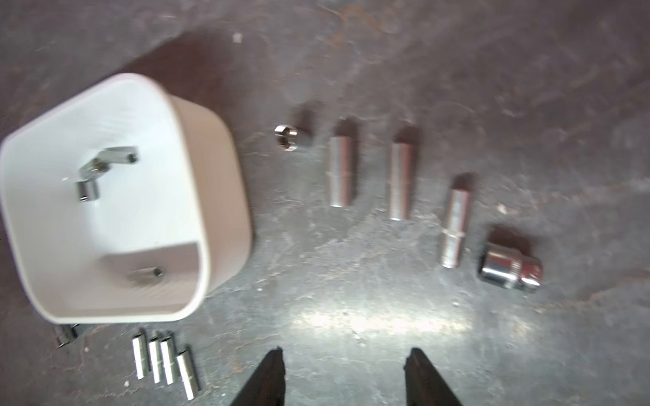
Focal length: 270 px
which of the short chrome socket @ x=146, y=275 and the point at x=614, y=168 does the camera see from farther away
short chrome socket @ x=146, y=275
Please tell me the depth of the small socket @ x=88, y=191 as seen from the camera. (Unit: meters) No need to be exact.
0.31
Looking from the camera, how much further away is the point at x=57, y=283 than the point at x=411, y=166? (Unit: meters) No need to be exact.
0.10
